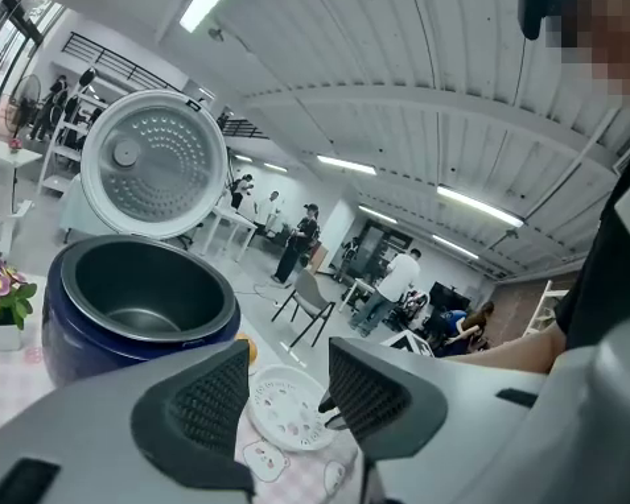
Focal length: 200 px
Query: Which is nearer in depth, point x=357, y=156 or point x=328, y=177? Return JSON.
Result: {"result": "point x=357, y=156"}
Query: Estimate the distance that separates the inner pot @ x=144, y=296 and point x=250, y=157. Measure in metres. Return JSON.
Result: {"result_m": 5.25}
